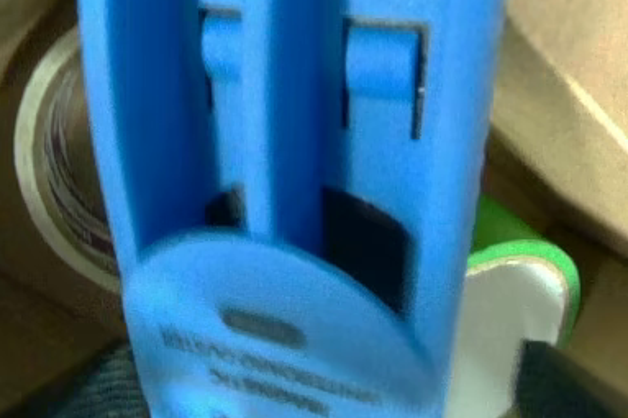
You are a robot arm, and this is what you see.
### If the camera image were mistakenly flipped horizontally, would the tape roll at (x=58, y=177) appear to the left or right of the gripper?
right

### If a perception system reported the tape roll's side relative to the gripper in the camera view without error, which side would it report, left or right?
left

